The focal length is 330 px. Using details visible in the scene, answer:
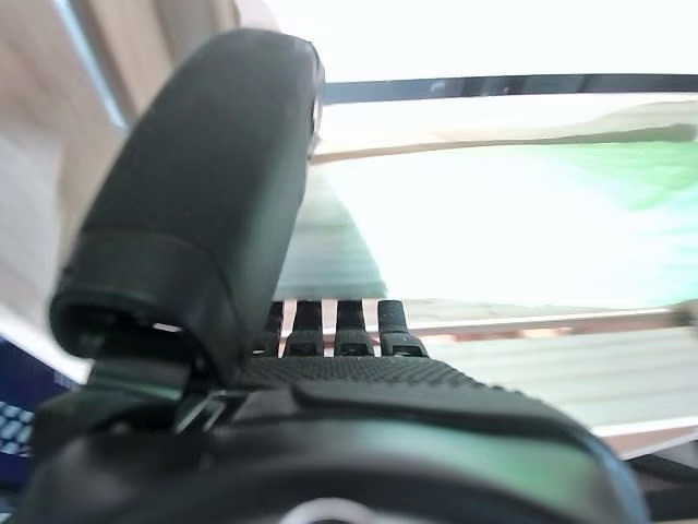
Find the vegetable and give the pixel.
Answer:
[524,206]

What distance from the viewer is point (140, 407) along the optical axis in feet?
0.160
